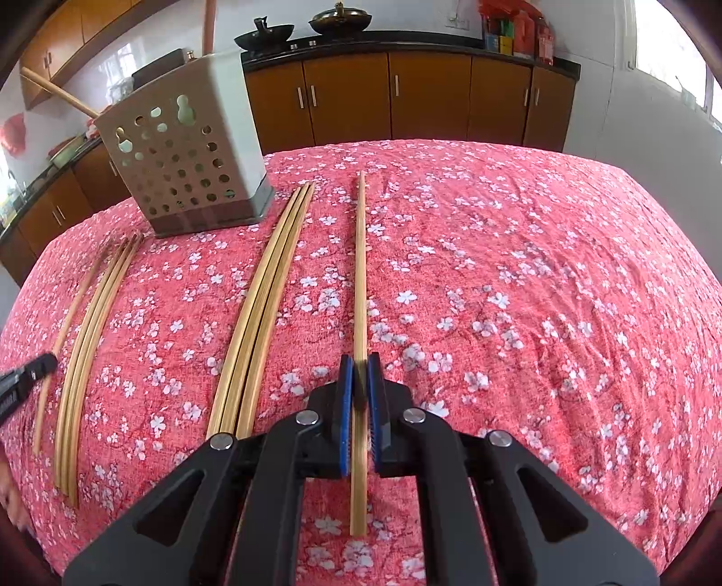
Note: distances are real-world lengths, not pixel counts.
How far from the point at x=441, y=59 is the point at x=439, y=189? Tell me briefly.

approx 1.197m

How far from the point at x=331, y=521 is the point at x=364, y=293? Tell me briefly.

approx 0.115m

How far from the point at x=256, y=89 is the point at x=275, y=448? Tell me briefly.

approx 1.320m

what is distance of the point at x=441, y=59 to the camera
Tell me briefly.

Close to 0.879m.

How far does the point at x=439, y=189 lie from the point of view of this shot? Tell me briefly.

Maybe 0.224m.

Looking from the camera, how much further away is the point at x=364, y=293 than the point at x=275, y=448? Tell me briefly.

0.091m, approximately.

